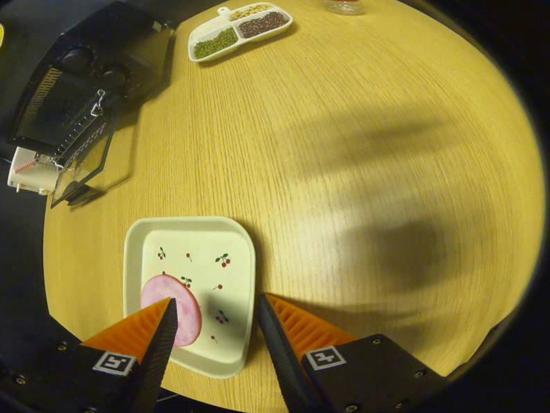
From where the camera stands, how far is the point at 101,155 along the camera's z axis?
0.622ft

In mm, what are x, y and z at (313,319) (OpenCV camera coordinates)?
(26, 69, 107)

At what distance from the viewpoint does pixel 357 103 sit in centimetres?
14.5

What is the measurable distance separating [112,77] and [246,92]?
0.17 meters

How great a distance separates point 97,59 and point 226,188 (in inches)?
9.21

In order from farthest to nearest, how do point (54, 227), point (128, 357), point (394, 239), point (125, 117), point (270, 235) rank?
point (54, 227) → point (125, 117) → point (270, 235) → point (394, 239) → point (128, 357)

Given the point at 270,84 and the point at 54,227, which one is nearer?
the point at 270,84

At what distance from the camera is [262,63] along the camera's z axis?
0.609 feet

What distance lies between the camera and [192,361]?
0.428ft

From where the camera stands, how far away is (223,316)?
0.467 ft

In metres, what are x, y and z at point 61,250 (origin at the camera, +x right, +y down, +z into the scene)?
(-0.442, 0.110, 0.296)

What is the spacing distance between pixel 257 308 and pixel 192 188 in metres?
0.12

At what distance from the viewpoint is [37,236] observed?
0.64 m

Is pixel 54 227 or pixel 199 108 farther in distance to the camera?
pixel 54 227

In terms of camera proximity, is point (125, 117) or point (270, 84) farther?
point (125, 117)

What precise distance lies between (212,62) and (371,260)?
286mm

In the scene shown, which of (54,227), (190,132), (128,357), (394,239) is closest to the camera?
(128,357)

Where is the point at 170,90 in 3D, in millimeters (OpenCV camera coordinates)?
(-125, -178, 233)

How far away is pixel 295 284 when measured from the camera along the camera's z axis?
0.14 m

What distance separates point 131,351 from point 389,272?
0.14m

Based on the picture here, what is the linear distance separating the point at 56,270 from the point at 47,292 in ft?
0.59

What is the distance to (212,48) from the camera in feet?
0.68

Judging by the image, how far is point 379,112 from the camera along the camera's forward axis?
5.42 inches
